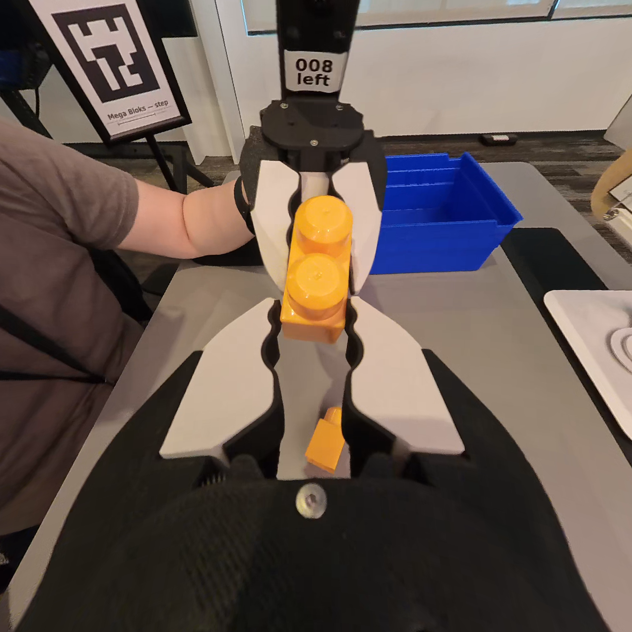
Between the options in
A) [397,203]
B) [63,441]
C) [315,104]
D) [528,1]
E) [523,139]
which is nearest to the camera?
[315,104]

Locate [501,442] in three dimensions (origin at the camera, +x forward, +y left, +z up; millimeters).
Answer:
(64, -45, -31)

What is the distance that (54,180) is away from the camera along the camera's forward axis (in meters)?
0.29

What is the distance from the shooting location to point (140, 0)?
60.4 centimetres

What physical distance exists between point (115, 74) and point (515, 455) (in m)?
1.02

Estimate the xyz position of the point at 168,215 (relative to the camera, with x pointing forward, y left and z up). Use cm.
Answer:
(39.2, 21.8, 14.9)

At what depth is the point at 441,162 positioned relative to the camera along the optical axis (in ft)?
1.59

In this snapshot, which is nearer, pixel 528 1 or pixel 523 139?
pixel 528 1

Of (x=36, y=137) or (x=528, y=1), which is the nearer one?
(x=36, y=137)

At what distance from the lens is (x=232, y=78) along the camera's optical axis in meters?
2.23

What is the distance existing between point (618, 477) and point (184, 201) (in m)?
0.62

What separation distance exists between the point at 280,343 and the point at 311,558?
1.082 feet

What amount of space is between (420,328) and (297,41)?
32.4 centimetres

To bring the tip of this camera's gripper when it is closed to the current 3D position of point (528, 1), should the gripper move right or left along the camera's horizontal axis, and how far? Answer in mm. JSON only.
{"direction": "right", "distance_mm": 1534}

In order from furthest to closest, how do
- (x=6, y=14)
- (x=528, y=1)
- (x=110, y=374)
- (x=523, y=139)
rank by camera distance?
(x=523, y=139)
(x=528, y=1)
(x=6, y=14)
(x=110, y=374)

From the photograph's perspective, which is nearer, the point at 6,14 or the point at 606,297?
the point at 606,297

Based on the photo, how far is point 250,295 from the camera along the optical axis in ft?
1.41

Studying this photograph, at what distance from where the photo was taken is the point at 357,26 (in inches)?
79.31

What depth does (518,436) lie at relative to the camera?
0.935 ft

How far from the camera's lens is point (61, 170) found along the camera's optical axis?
29.6 centimetres

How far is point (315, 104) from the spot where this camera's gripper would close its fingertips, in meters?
0.15

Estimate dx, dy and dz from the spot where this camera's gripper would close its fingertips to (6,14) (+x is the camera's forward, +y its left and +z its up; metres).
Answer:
(0.845, 1.155, 1.120)

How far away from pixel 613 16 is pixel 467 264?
323.1 cm

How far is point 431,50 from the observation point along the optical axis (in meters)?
2.07

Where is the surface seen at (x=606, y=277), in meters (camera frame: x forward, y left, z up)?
(0.415, -0.455, 0.060)

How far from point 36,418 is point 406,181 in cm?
64.7

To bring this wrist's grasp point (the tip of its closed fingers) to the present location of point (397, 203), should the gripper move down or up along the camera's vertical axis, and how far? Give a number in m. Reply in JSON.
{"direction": "up", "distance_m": 0.223}
